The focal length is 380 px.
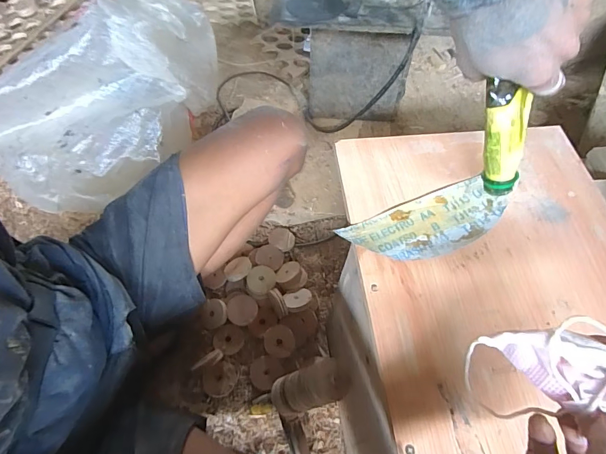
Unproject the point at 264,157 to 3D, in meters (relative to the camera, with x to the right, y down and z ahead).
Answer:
(-0.050, -0.091, 0.500)

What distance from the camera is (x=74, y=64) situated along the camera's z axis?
2.475 feet

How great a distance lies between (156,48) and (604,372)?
0.826 metres

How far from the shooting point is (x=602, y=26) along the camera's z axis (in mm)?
1115

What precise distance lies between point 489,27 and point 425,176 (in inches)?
8.13

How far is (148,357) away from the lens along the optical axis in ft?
2.102

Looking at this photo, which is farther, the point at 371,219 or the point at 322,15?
the point at 322,15

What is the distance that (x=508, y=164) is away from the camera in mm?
353

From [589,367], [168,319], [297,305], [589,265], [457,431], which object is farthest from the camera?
[297,305]

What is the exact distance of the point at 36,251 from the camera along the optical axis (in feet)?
1.339

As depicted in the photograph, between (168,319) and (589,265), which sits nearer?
(589,265)

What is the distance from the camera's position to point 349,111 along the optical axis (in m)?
0.992

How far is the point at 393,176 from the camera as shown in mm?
445

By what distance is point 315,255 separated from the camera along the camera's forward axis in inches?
29.76

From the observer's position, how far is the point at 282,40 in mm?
1252

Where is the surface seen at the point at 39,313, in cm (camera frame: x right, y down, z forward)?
(-23.1, 7.6, 33.5)

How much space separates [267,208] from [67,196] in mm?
486

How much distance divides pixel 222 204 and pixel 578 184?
0.429 meters

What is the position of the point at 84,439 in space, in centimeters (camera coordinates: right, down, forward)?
(-20.1, 19.5, 35.1)

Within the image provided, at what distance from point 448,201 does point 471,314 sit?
129mm

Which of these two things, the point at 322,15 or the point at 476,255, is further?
the point at 322,15

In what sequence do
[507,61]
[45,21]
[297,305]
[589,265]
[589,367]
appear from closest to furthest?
[589,367]
[507,61]
[589,265]
[297,305]
[45,21]

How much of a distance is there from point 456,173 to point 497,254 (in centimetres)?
11.0
